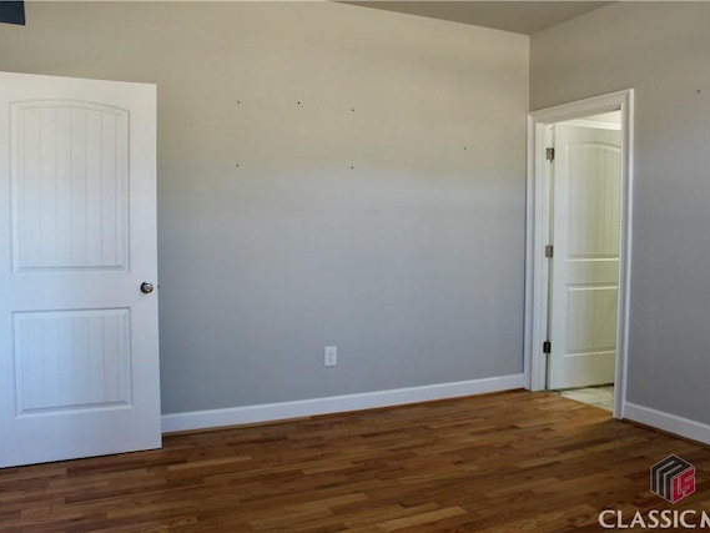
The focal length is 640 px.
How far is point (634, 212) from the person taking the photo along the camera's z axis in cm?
383

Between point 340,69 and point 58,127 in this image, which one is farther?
point 340,69

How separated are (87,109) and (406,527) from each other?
2.45 metres

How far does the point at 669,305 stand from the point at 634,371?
48 cm

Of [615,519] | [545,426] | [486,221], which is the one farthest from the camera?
[486,221]

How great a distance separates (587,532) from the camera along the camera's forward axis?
97.4 inches

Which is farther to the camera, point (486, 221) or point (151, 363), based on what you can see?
point (486, 221)

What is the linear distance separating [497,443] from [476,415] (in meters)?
0.55

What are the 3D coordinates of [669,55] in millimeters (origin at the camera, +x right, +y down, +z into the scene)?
(1782, -1195, 3621)

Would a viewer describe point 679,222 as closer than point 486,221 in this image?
Yes

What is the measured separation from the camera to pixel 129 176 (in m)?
3.24

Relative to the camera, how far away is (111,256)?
324cm

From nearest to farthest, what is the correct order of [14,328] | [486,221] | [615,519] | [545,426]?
1. [615,519]
2. [14,328]
3. [545,426]
4. [486,221]

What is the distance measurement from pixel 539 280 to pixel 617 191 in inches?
36.9

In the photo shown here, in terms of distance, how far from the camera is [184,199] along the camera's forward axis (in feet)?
11.9

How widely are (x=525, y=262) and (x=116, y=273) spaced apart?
9.35 feet

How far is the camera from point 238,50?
3.72 metres

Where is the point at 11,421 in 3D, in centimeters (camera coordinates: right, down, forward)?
(-167, 75, 311)

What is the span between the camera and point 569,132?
15.1ft

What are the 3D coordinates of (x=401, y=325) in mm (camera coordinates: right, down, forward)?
(309, 392, 4270)

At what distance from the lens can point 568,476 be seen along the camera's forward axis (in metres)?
3.05

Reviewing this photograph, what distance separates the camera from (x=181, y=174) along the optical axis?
11.8 ft

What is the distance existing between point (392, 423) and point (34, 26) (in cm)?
294
